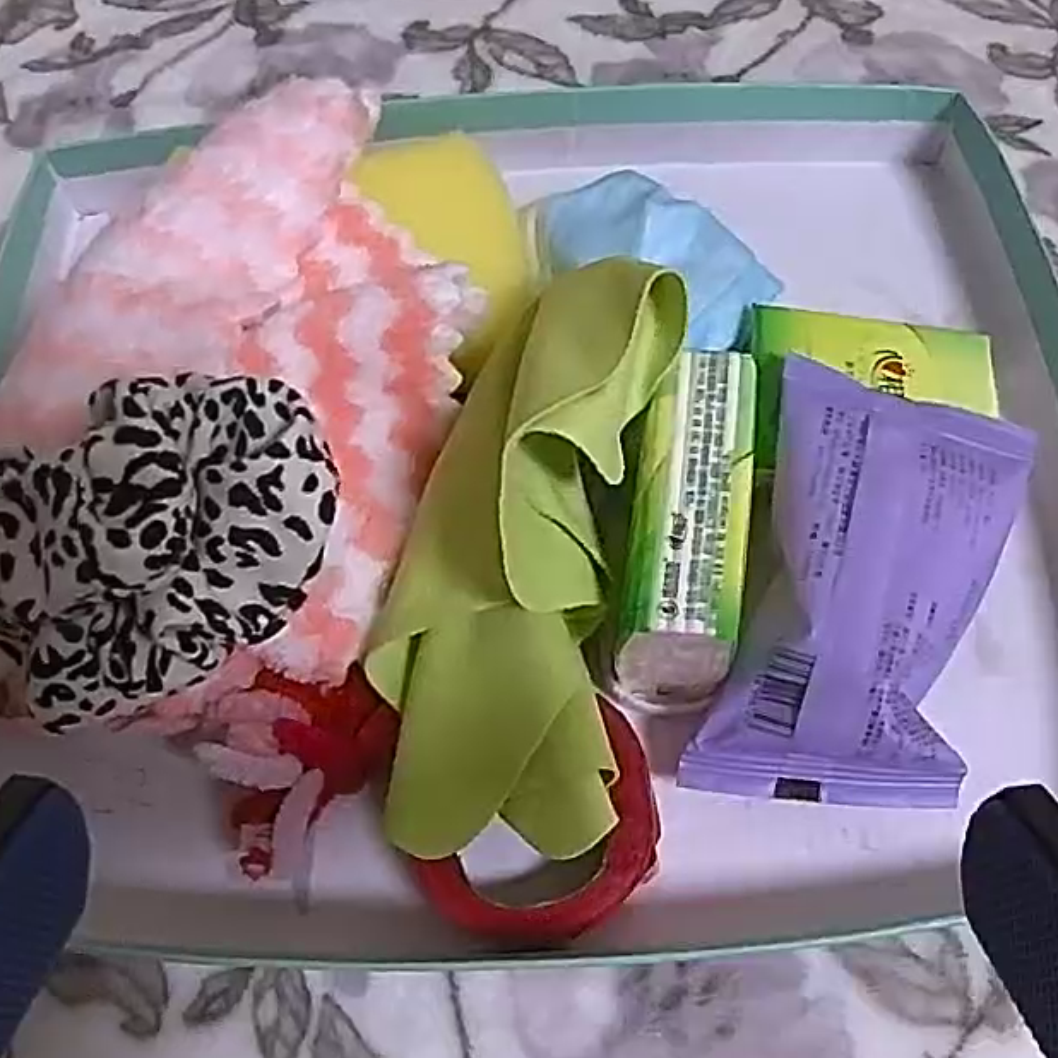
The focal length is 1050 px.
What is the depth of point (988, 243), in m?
0.280
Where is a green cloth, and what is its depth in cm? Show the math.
Pixel: (500, 588)
Edges: (475, 838), (557, 279)
Apparent span = sqrt((557 - 475)**2 + (838 - 279)**2) = 565 px
True span ~ 11.5 cm
Depth = focal length * true span / apparent span = 1050 * 11.5 / 565 = 21.4 cm
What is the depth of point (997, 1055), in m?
0.187
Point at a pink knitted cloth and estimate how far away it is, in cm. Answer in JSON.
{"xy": [254, 264], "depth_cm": 23.1}
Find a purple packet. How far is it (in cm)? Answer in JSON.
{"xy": [891, 495], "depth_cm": 21.4}
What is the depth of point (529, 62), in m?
0.345
